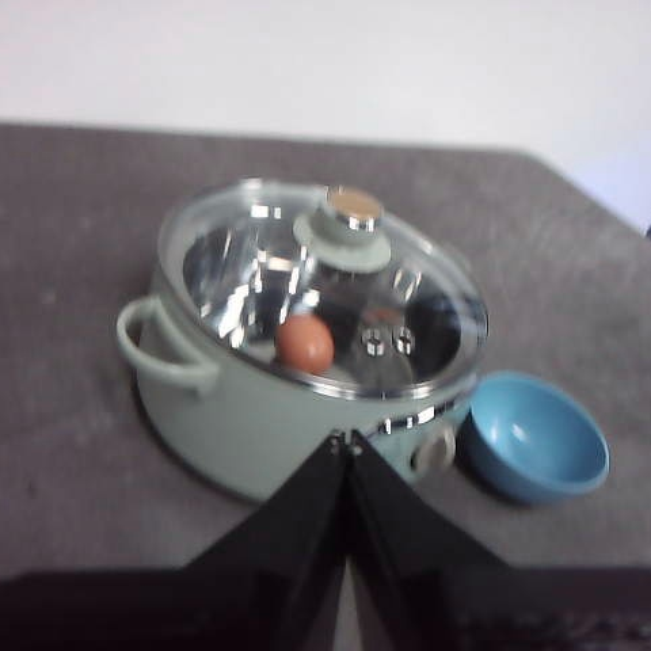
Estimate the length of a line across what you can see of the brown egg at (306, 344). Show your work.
True span ≈ 4.4 cm
Endpoints: (275, 344), (332, 344)
Span in the image = 332 − 275 = 57 px
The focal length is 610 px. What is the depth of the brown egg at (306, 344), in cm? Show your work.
Depth = focal length × true span ÷ span in the image = 610 × 4.4 ÷ 57 = 47.1 cm
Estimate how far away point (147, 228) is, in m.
0.653
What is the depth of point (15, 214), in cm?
60.8
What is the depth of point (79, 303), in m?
0.541
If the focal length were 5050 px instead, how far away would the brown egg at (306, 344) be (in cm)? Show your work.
Depth = focal length × true span ÷ span in the image = 5050 × 4.4 ÷ 57 = 389.8 cm
